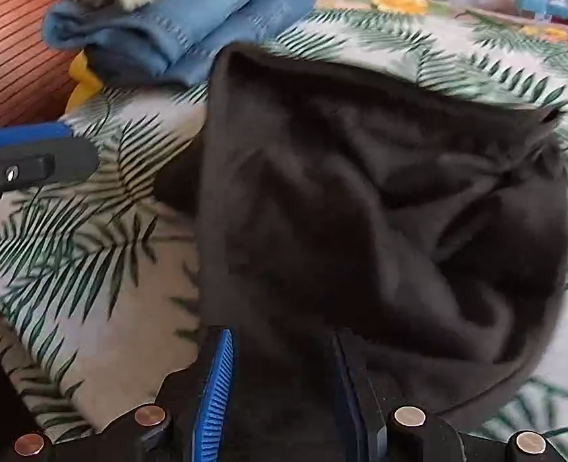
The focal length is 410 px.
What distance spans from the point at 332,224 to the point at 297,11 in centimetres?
37.5

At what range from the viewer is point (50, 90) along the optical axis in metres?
0.793

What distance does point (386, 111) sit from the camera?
0.194 m

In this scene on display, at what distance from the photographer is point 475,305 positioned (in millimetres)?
148

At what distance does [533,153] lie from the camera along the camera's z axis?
189 mm

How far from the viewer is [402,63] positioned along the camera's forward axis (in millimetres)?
329

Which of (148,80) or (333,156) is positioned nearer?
(333,156)

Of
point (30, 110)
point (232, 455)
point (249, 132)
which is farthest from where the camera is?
point (30, 110)

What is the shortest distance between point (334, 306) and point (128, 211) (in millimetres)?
145

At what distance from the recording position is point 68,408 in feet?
0.519

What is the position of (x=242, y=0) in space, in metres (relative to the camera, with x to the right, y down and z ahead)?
(-0.041, -0.232, 0.371)

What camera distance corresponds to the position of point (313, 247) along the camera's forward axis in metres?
0.164

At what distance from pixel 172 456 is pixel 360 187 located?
12.9cm

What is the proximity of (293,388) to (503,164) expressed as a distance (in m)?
0.144

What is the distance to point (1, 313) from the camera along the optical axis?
194 mm

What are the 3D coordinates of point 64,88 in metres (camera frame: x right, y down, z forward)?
(-0.502, -0.330, 0.822)

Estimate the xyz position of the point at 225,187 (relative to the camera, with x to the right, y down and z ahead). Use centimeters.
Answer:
(-2.6, -1.9, 18.0)

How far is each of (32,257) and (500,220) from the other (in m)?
0.255

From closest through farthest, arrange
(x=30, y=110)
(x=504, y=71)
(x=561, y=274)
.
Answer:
(x=561, y=274), (x=504, y=71), (x=30, y=110)

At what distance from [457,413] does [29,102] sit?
949 millimetres

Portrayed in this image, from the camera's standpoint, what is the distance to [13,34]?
0.666 meters

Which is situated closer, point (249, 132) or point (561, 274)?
point (561, 274)

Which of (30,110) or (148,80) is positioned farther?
(30,110)
